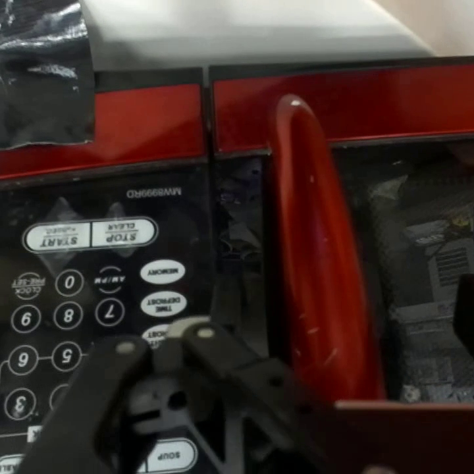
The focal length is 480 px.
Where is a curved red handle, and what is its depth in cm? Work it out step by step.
Pixel: (331, 326)
Edges: (281, 255), (355, 244)
Apparent size = sqrt((355 - 281)^2 + (255 - 244)^2) = 75 px
Actual size ≈ 2.6 cm
Depth = focal length * actual size / apparent size = 480 * 2.6 / 75 = 16.6 cm
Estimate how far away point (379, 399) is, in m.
0.153
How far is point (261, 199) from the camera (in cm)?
20.4
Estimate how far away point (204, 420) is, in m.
0.118
